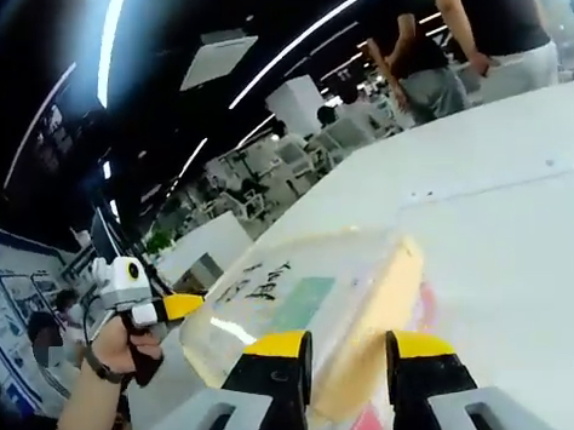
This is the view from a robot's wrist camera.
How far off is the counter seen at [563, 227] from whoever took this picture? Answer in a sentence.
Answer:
The counter seen at [563, 227] sits about 13.4 centimeters away.
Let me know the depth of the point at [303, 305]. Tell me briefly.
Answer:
About 16.0 centimeters from the camera.
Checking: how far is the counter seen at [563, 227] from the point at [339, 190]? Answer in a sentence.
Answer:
I'd say 56.7 centimeters.
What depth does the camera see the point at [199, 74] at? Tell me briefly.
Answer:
295.8 centimeters.
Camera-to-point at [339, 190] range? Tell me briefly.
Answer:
Estimated at 68.4 centimeters.
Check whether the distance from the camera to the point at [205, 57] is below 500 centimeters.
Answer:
Yes
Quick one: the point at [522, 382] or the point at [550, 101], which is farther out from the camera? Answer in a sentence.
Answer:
The point at [550, 101] is further away.
